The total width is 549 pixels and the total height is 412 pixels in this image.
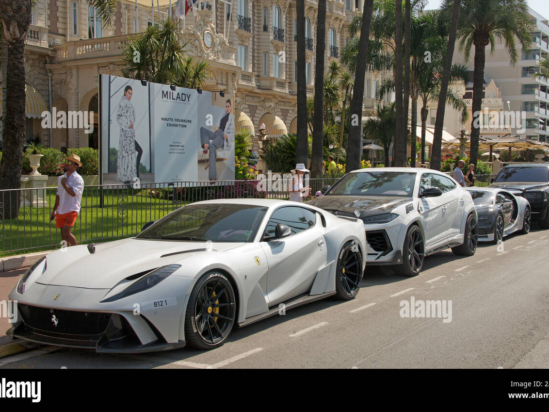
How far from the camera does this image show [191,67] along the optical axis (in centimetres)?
2637

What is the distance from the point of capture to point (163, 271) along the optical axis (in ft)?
17.1

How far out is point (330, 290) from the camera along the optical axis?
23.8 feet

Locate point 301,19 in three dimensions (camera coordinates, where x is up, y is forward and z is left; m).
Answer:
(6.30, 19.00, -0.91)

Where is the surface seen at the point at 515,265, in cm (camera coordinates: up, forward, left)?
(-111, 1038, -447)

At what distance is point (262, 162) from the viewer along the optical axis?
36828 millimetres

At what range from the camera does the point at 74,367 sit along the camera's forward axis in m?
5.09

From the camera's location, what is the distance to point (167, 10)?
3836 centimetres

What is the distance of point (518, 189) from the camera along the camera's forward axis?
645 inches

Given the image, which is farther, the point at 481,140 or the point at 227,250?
the point at 481,140

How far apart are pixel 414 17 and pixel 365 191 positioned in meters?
28.2

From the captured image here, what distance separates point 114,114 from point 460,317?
10198 millimetres

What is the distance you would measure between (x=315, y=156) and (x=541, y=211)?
301 inches

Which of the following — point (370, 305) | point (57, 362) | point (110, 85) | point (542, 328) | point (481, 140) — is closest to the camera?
point (57, 362)

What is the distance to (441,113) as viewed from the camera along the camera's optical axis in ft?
92.6

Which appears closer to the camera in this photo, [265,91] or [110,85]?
[110,85]

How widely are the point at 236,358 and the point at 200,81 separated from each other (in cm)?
2091

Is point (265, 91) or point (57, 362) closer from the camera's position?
point (57, 362)

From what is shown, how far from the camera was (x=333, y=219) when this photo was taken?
25.6 feet

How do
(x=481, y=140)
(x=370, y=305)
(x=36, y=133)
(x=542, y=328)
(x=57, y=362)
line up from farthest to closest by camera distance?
(x=481, y=140) > (x=36, y=133) > (x=370, y=305) > (x=542, y=328) > (x=57, y=362)

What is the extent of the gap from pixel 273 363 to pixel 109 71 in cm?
2530

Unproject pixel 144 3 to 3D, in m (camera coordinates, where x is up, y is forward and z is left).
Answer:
(13.30, 37.19, 8.53)
